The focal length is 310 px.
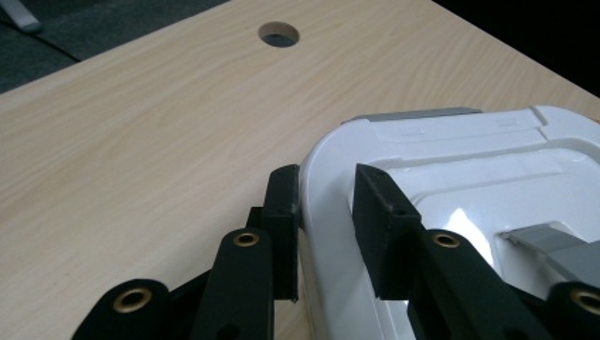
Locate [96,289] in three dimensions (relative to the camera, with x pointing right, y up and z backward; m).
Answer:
(-0.134, -0.079, -0.202)

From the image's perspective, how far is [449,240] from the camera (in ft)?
0.24

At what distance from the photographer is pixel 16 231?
0.21 m

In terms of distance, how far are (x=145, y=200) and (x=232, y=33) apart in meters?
0.22

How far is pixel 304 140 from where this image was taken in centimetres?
29.2

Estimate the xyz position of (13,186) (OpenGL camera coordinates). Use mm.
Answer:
(-216, -12, -229)

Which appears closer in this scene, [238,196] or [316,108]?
[238,196]

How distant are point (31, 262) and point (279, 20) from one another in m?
0.34

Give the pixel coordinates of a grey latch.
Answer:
(416, 112)

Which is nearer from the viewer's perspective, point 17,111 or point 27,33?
point 17,111

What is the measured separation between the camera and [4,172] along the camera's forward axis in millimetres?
234

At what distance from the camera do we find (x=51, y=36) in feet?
4.13

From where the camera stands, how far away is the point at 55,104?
0.27m

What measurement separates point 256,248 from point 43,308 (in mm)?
208

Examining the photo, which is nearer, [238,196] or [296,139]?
[238,196]

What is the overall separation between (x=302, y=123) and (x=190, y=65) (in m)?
0.14

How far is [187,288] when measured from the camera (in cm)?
6.7

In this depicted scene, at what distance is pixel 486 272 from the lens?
0.06 metres
